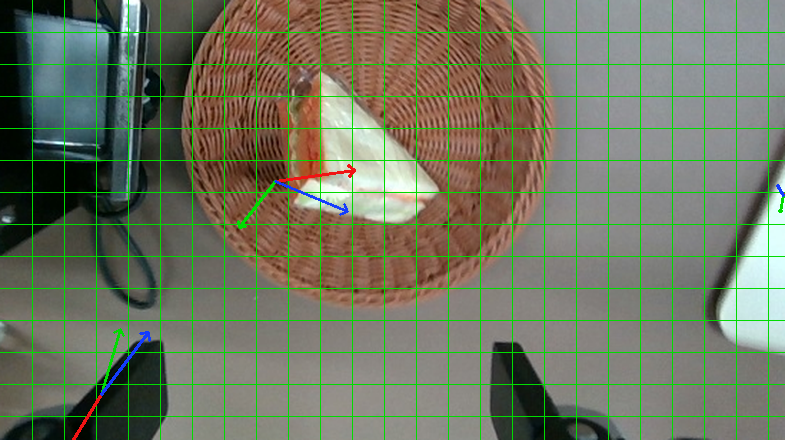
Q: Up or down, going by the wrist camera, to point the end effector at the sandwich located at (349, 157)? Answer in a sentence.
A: It has to go up to point at the sandwich located at (349, 157).
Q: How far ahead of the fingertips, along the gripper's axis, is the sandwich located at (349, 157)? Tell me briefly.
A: Still 23.4 cm.
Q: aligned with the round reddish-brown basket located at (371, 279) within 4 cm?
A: No
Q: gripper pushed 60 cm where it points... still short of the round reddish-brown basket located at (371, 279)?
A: No
